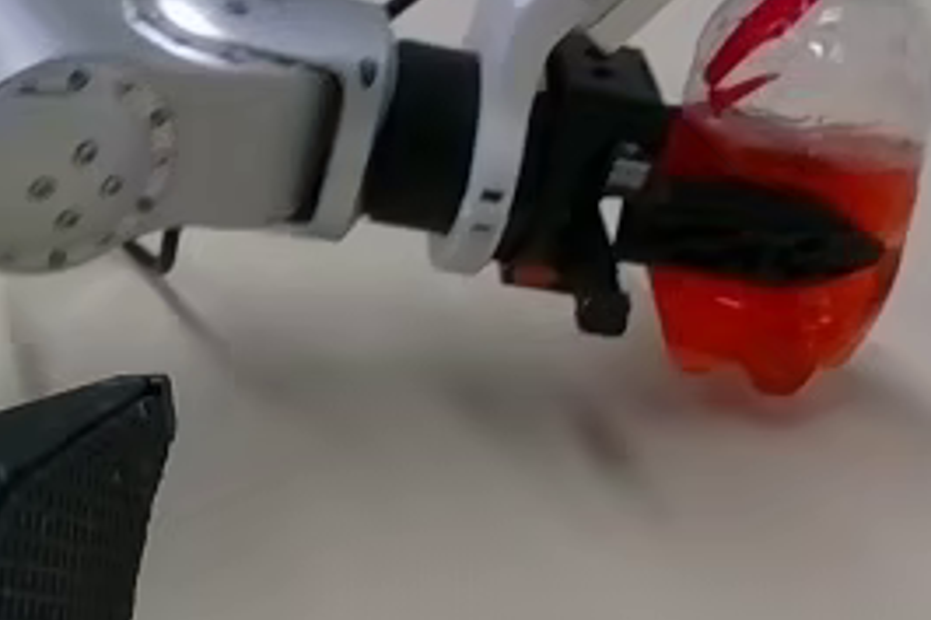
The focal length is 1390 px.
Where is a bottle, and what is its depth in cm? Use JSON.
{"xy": [813, 85], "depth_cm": 34.4}
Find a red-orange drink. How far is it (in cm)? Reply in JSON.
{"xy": [782, 338], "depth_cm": 37.5}
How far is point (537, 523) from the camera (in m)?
0.359
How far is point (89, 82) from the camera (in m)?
0.291
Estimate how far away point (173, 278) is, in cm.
43.0
